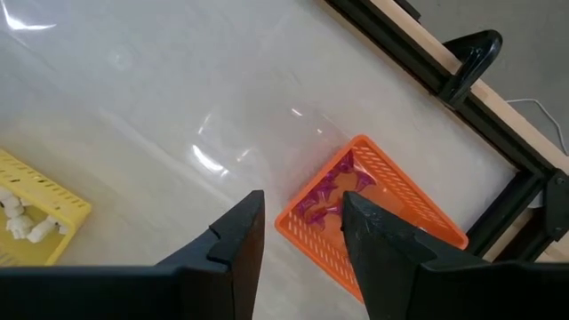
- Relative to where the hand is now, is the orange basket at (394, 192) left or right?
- right
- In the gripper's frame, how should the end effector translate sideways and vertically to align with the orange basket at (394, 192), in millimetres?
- right 108 mm, down 86 mm
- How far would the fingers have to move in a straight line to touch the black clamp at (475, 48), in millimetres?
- approx. 275 mm
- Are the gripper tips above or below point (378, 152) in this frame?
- below
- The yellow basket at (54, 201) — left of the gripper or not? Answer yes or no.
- yes
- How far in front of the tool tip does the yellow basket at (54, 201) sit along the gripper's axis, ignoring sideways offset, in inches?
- approx. 5 in
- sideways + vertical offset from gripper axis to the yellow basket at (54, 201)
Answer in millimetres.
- left 213 mm, down 69 mm
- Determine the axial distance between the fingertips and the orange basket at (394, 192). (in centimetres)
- approx. 18 cm
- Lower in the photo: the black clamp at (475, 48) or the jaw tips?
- the jaw tips
